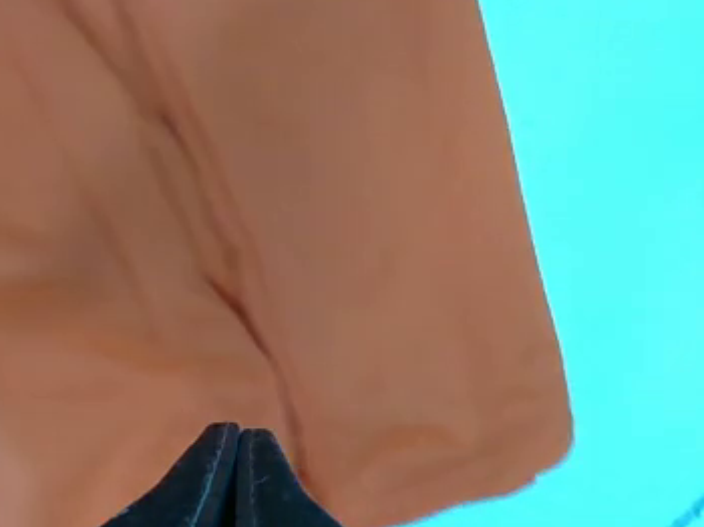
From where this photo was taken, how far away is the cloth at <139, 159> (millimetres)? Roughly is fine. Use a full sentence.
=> From the lens, the cloth at <139, 159> is about 249 mm away.
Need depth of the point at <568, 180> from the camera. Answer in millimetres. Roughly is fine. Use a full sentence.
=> The camera is separated from the point at <568, 180> by 300 mm.
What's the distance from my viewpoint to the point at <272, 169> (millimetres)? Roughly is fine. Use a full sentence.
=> The photo places the point at <272, 169> at a depth of 260 mm.
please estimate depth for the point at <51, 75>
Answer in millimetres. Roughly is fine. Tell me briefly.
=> The camera depth at the point at <51, 75> is 240 mm.
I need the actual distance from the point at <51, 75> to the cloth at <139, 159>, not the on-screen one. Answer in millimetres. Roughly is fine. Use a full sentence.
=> In the real scene, the point at <51, 75> and the cloth at <139, 159> are separated by 36 mm, point to point.
